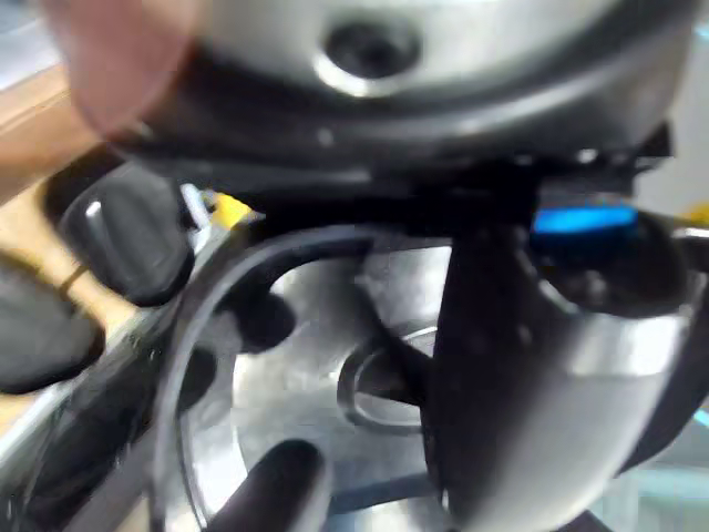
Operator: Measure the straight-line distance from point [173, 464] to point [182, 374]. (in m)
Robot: 0.033 m
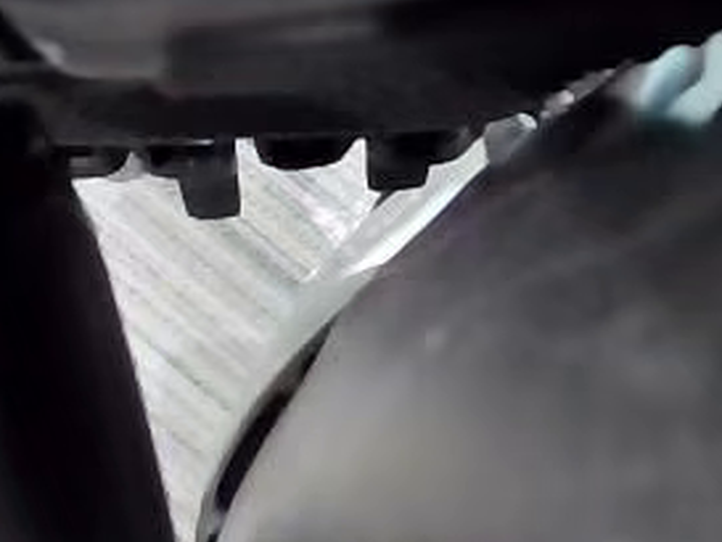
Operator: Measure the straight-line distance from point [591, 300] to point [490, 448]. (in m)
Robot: 0.015 m
